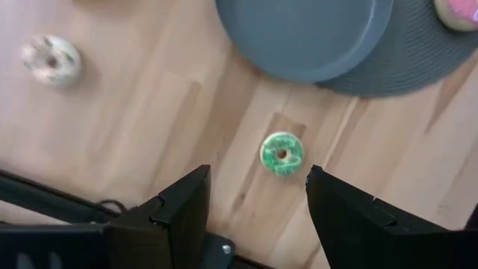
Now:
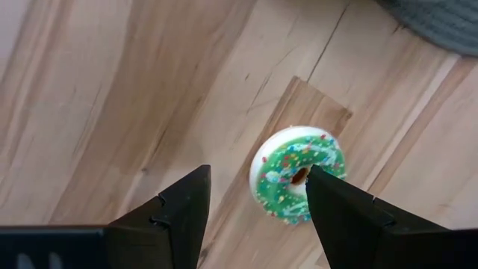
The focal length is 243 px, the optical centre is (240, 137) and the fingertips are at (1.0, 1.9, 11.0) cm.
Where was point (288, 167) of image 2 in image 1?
[273, 147]
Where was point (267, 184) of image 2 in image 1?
[267, 155]
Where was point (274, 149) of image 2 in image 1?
[268, 140]
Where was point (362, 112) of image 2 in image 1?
[312, 126]
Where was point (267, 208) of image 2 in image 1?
[269, 167]
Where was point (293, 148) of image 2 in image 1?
[276, 139]
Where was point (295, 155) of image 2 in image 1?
[276, 142]
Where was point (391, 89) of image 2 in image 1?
[325, 114]
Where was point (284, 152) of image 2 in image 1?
[272, 141]
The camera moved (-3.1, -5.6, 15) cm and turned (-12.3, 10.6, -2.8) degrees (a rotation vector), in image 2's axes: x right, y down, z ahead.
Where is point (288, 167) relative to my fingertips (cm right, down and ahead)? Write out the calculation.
Match in image 1: (273, 147)
Lens distortion: small
Without the rotation = (273, 147) rotated by (12.3, -10.6, 2.8) degrees = (229, 95)
Disparity in y = 95 − 167 = -72 px
Pixels from centre = 95 − 137 = -42 px
Depth = (focal length × move down − pixels from centre × move ahead) ÷ disparity = (243 × (-5.6) − (-42) × 15) ÷ (-72) = (-1360.8 − (-630)) ÷ (-72) = -730.8 ÷ (-72) = 10.1 cm
Right of the camera = (x − centre x) × depth ÷ focal length = (288 − 240) × 10.1 ÷ 243 = 2.0 cm
Down from the camera = (y − centre y) × depth ÷ focal length = (167 − 137) × 10.1 ÷ 243 = 1.2 cm
Offset = (right, down, depth) − fingertips = (2.0, 1.2, 10.1) − (1.0, 1.9, 11.0) = (1.0, -0.7, -0.9) cm
Between the fingers? yes
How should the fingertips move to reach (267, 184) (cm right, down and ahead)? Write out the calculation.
Match in image 1: (267, 155)
Lens distortion: small
Without the rotation = (267, 155) rotated by (12.3, -10.6, 2.8) degrees = (222, 103)
Disparity in y = 103 − 184 = -81 px
Pixels from centre = 103 − 137 = -34 px
Depth = (focal length × move down − pixels from centre × move ahead) ÷ disparity = (243 × (-5.6) − (-34) × 15) ÷ (-81) = (-1360.8 − (-510)) ÷ (-81) = -850.8 ÷ (-81) = 10.5 cm
Right of the camera = (x − centre x) × depth ÷ focal length = (267 − 240) × 10.5 ÷ 243 = 1.2 cm
Down from the camera = (y − centre y) × depth ÷ focal length = (184 − 137) × 10.5 ÷ 243 = 2.0 cm
Offset = (right, down, depth) − fingertips = (1.2, 2.0, 10.5) − (1.0, 1.9, 11.0) = (0.2, 0.1, -0.5) cm
Between the fingers? yes
